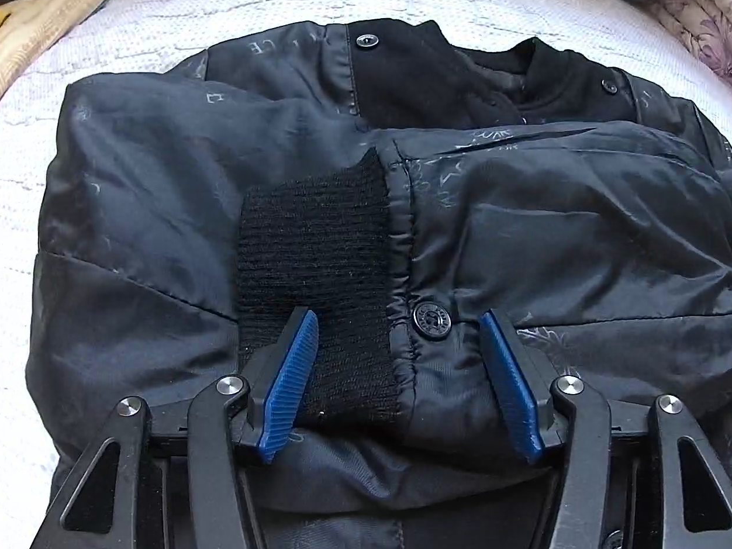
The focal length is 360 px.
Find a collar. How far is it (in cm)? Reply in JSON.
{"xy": [557, 86], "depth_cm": 23.7}
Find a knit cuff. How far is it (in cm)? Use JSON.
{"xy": [311, 250], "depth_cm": 11.4}
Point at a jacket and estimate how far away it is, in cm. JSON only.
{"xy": [171, 180], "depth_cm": 11.4}
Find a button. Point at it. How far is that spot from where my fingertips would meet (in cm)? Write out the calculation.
Where the fingertips would meet: at (392, 319), depth ≈ 13.1 cm
Button: at (431, 318), depth ≈ 10.8 cm
Ahead = object depth - fingertip depth = 10.8 - 13.1 = -2.3 cm
Right of the fingertips ≈ 1.2 cm
Down from the fingertips ≈ -0.6 cm
Distance = √(ahead² + right² + down²) = √((-2.3)² + 1.2² + (-0.6)²) = 2.7 cm
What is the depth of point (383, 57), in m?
0.202
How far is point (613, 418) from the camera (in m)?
0.060
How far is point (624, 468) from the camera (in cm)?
5.6
